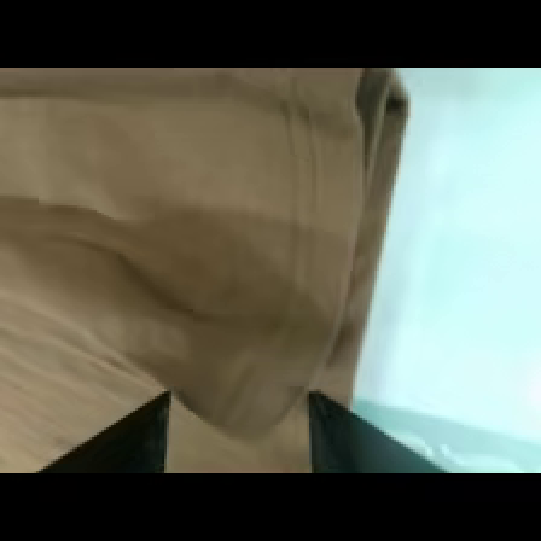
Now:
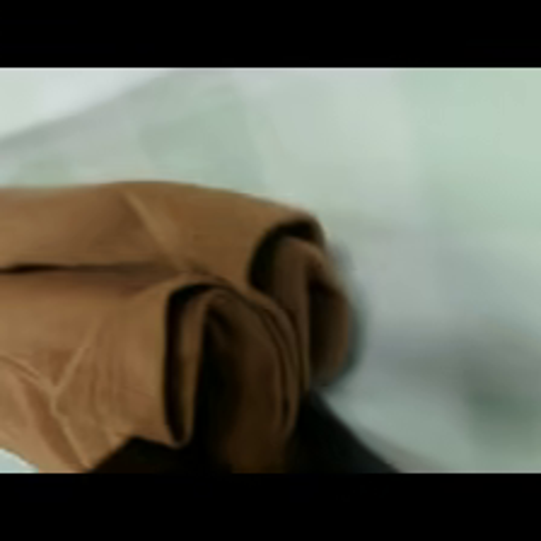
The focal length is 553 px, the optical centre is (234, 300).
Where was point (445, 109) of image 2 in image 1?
out of view
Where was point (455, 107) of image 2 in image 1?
out of view
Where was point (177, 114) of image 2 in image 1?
out of view
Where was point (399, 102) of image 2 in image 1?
out of view
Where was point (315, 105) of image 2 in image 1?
out of view
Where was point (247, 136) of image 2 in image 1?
out of view
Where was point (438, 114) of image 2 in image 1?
out of view
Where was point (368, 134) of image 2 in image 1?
out of view
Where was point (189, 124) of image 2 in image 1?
out of view
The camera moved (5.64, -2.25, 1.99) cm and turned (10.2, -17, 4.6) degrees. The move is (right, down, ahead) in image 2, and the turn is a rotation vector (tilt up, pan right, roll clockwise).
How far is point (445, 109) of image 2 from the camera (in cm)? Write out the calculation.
Same point in image 1: out of view, so can't triangulate
Depth by eye ≈ 12.0 cm
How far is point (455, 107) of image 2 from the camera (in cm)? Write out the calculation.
Same point in image 1: out of view, so can't triangulate
Depth by eye ≈ 11.8 cm
